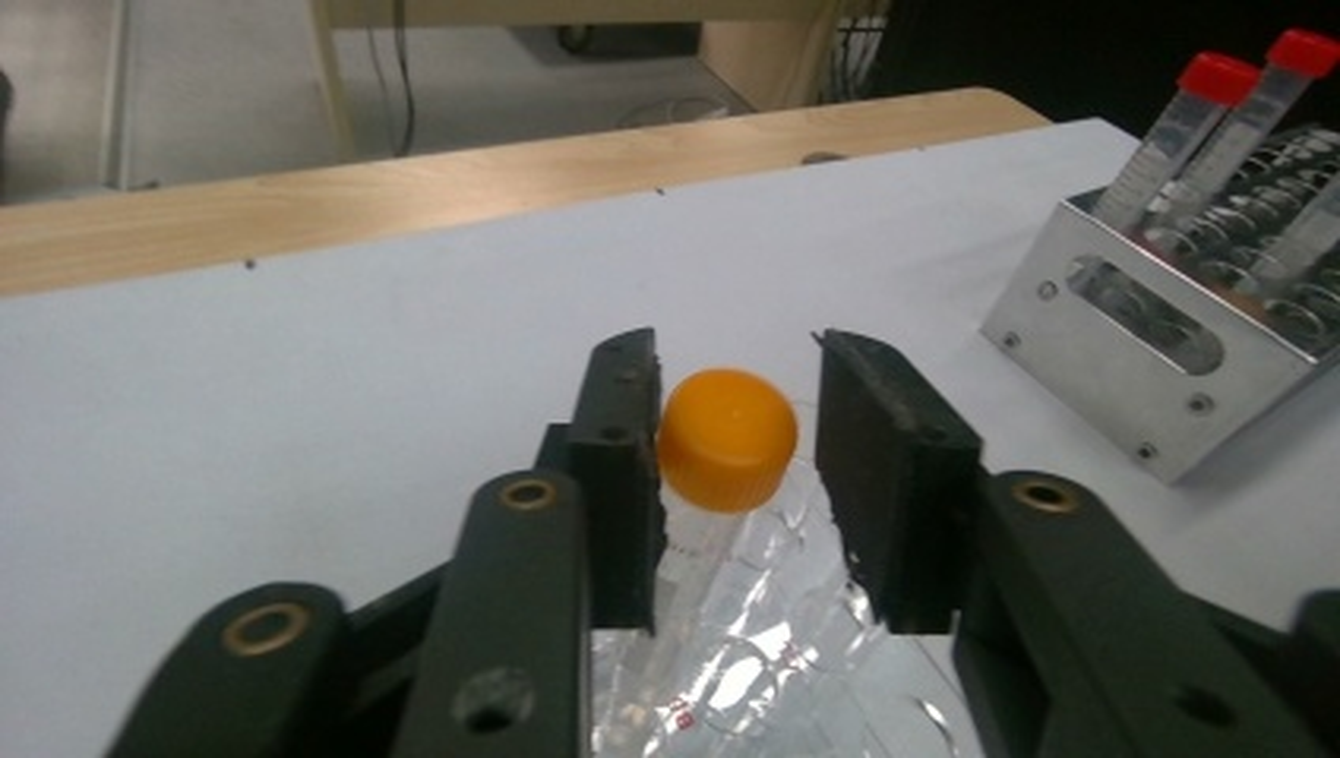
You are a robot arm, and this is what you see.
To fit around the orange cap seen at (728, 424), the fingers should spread 1.7 centimetres.
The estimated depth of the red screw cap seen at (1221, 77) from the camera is 23.4 centimetres.
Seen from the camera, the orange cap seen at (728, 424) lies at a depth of 8.9 centimetres.
